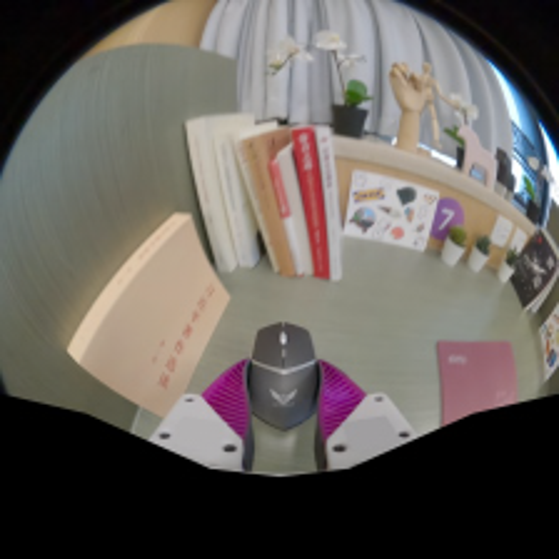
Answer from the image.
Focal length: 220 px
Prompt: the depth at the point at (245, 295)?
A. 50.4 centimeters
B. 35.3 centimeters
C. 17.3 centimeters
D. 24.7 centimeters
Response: B

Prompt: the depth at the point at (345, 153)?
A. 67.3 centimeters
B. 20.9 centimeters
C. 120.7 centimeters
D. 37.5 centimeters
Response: D

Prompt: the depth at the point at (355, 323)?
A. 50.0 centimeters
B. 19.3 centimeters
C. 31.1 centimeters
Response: C

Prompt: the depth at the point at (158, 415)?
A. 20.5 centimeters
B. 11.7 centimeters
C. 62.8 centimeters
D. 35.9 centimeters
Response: A

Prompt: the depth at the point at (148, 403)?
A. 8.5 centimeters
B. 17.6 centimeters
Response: B

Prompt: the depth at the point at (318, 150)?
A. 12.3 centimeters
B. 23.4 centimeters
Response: B

